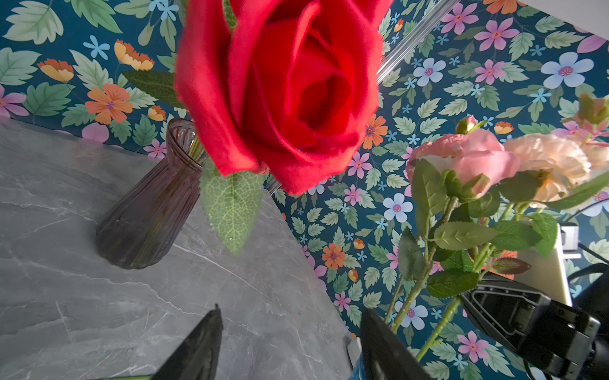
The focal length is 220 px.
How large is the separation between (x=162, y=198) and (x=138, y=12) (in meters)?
0.292

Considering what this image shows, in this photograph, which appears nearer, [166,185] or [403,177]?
[166,185]

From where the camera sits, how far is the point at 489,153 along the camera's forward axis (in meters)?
0.192

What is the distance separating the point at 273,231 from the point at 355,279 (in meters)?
0.336

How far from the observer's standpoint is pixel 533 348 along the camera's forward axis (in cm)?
22.7

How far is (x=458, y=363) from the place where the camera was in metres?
0.631

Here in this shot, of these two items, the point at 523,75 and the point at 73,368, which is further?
the point at 523,75

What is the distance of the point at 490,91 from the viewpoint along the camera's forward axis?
0.659 meters

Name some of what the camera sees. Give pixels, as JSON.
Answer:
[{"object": "red rose", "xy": [280, 91]}]

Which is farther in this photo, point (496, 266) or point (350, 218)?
point (350, 218)

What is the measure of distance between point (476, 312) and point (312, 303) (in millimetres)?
473

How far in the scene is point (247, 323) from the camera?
0.433 m

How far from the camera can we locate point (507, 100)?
638mm

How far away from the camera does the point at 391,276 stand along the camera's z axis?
736 millimetres

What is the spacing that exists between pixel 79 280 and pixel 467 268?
0.469 meters

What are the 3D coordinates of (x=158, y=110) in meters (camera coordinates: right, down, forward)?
(-0.323, -0.163, 0.477)

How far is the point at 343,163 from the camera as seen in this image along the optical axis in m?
0.071

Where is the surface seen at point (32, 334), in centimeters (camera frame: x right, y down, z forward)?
(-28.6, 14.3, 21.7)
